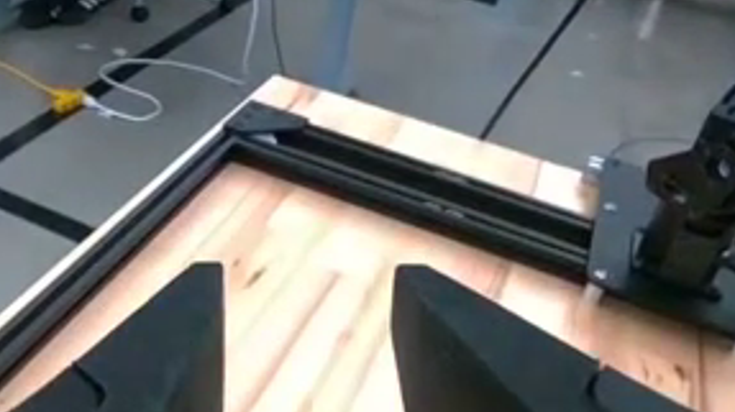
Q: From where the camera stands, is the point at (x=267, y=116) or the point at (x=183, y=300) closer?
A: point at (x=183, y=300)
Q: Let me check the distance from the point at (x=267, y=116) to the point at (x=83, y=78). Report lengths in cm.
A: 197
Q: Work out how far the point at (x=275, y=287) is from the camera's viewpoint. Report lengths in cm.
A: 59
Q: Compute the depth of the point at (x=83, y=78) in camera coordinates. Report lengths in cm.
A: 251
Q: How far away does the point at (x=272, y=55) sit from the point where this was shot in cm?
A: 294
